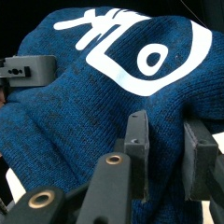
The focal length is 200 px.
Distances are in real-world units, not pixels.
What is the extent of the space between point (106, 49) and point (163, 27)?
0.036 m

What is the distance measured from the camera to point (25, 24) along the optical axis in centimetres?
100.9

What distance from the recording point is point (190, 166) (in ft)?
0.245

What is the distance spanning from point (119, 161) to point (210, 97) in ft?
0.156

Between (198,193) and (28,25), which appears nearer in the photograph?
(198,193)

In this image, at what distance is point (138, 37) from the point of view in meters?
0.115

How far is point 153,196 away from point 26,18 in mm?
1103

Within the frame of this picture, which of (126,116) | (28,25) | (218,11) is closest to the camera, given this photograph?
(126,116)

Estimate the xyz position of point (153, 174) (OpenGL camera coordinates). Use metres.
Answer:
(0.019, -0.028, -0.089)

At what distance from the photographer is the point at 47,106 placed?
130mm

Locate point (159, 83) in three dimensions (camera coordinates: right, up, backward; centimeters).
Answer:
(2.4, 1.4, -9.8)

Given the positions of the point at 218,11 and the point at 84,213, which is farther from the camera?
the point at 218,11

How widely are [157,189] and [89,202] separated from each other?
1.85 inches

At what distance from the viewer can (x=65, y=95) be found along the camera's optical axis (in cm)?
12.2

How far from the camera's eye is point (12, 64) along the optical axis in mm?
173

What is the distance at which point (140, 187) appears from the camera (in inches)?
2.96

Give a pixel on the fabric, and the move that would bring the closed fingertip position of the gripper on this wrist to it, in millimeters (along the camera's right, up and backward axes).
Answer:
(140, 78), offset (-9, 25, -2)

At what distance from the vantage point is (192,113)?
3.48 inches
